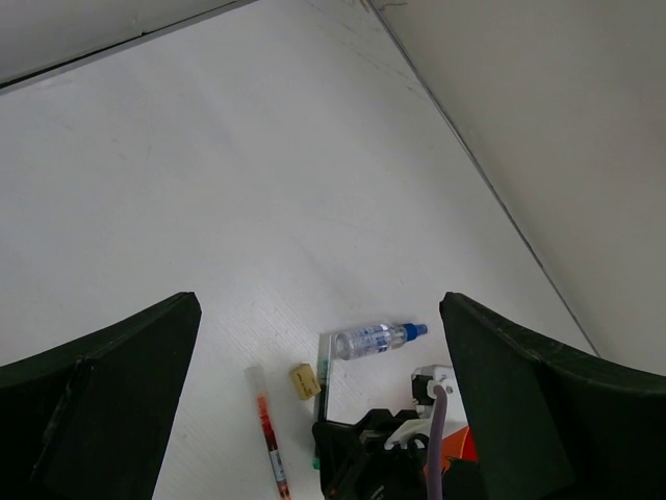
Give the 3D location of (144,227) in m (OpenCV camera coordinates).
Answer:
(-0.182, -0.027, 0.384)

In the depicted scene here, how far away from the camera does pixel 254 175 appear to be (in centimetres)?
45.6

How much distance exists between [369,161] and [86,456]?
0.509 m

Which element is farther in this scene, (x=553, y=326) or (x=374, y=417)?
(x=553, y=326)

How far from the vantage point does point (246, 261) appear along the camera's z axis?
43.0cm

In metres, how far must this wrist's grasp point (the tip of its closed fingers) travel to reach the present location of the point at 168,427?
0.064

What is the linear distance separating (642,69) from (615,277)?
33.5cm

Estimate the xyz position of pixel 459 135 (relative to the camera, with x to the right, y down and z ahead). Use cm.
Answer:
(20.9, -20.3, 68.6)

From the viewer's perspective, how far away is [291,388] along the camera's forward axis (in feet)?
1.408

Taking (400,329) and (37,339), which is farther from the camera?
(400,329)

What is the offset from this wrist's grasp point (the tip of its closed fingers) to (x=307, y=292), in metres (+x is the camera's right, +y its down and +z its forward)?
(-0.026, 0.025, 0.313)

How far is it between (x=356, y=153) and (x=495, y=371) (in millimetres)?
471

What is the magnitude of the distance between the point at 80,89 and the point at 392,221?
0.378 metres

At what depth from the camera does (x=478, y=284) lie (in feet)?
2.035

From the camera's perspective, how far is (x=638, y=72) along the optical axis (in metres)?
0.491

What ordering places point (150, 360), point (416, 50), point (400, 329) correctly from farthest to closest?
point (416, 50)
point (400, 329)
point (150, 360)

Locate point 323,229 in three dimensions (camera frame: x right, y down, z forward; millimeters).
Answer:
(-15, -31, 490)

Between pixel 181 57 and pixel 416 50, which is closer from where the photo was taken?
pixel 181 57

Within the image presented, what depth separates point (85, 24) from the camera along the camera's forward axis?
1.288 ft

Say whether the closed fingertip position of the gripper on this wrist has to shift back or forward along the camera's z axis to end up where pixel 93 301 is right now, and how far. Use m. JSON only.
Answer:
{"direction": "forward", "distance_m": 0.201}

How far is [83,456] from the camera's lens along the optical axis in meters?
0.083

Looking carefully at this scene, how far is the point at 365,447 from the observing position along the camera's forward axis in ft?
1.047

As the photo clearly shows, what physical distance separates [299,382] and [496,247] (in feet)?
1.355

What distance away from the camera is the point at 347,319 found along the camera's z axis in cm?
48.3

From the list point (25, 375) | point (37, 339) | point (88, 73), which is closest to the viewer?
point (25, 375)

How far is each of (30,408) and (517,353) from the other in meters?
0.095

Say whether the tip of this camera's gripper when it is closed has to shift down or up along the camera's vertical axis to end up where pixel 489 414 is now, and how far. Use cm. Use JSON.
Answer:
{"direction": "down", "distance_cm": 2.5}
